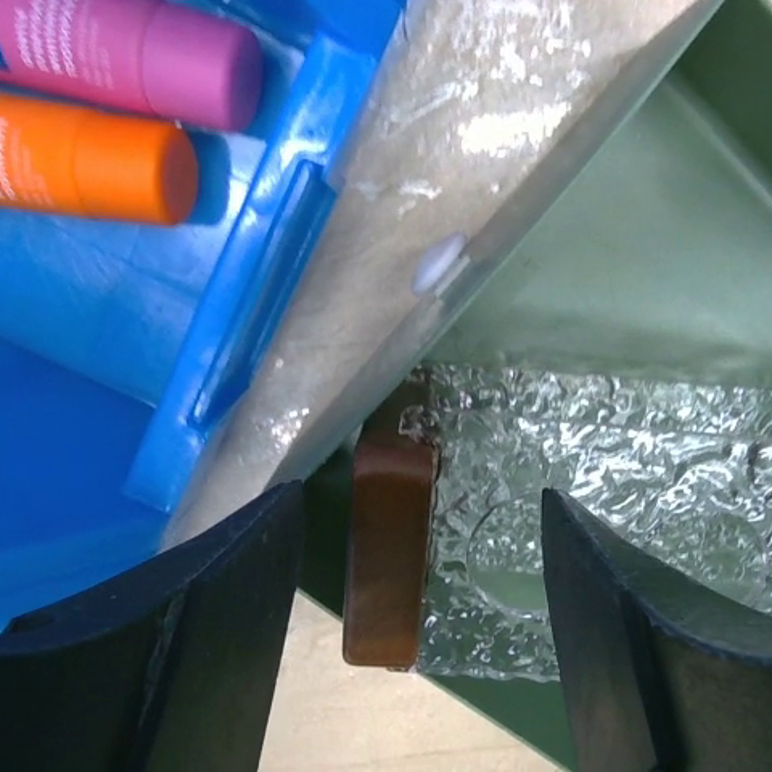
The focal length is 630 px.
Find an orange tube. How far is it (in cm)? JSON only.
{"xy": [4, 148], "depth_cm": 16.4}
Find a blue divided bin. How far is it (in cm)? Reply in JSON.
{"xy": [97, 346], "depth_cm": 20.9}
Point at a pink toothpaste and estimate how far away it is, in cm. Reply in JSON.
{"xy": [150, 57], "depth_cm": 15.9}
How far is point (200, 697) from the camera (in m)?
0.084
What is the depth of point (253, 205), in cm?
14.9
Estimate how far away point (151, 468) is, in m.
0.168
